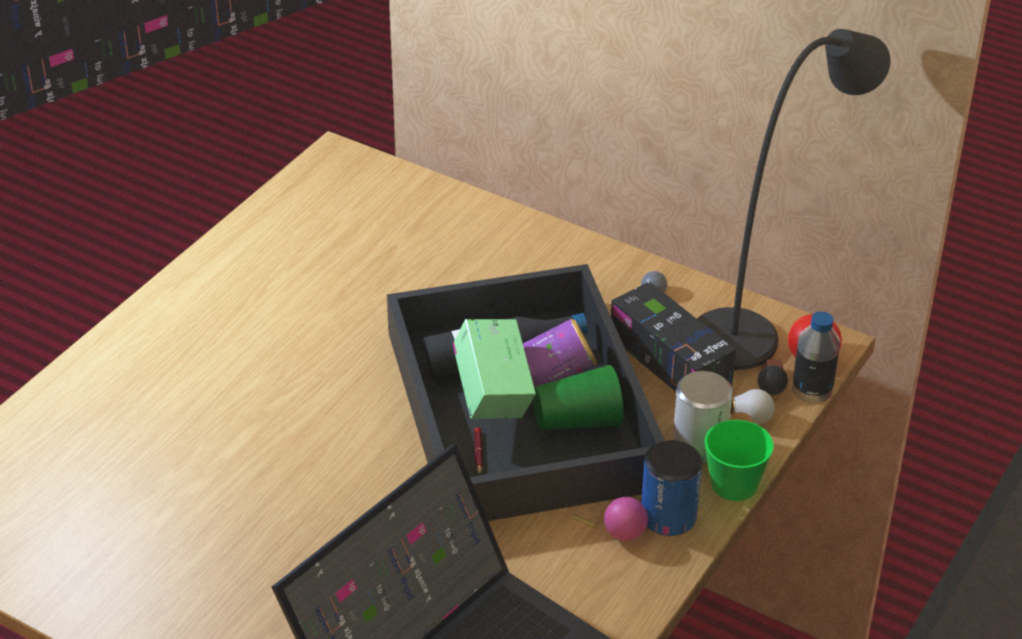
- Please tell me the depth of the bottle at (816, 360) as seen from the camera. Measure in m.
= 2.69
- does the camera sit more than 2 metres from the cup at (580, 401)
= Yes
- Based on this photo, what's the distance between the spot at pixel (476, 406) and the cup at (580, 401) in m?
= 0.14
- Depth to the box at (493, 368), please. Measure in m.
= 2.62
